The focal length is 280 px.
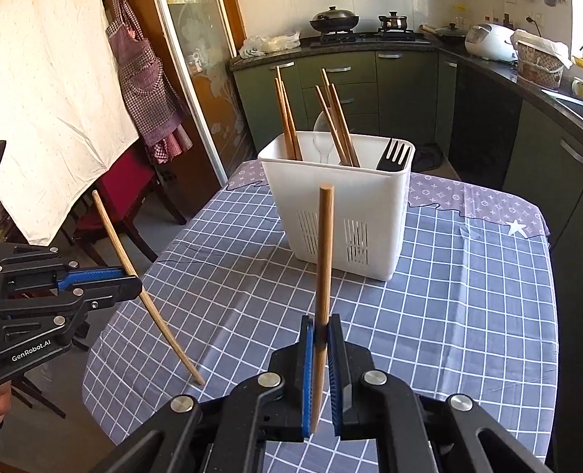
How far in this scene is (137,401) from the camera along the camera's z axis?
10.46 inches

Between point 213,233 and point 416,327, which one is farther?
point 213,233

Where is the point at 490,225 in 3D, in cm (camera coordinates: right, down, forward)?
(29.4, -2.2, 33.7)

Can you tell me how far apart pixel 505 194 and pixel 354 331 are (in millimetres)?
365

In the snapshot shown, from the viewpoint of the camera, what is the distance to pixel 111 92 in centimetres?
92.6

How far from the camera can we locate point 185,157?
137.7 cm

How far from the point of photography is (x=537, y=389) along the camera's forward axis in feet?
0.55

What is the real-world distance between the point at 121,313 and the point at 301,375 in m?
0.41

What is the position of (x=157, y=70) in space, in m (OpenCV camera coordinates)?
(-0.612, -0.750, 0.977)

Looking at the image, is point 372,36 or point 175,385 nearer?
point 175,385

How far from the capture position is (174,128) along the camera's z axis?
120.1cm

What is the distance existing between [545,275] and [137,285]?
0.46 m

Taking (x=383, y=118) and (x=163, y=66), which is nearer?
(x=163, y=66)

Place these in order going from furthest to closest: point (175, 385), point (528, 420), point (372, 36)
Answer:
point (372, 36) > point (175, 385) > point (528, 420)

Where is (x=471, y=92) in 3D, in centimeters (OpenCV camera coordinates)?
(84.4, -72.9, 100.0)

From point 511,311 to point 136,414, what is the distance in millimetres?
476

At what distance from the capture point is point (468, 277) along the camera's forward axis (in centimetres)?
29.0

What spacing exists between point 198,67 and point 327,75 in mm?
765

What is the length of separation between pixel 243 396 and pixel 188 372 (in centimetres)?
26.9

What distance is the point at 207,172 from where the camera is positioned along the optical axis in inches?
56.06

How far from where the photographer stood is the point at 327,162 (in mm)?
291

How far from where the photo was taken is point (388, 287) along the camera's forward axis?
0.31 m

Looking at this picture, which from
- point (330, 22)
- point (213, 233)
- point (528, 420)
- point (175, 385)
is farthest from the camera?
point (330, 22)
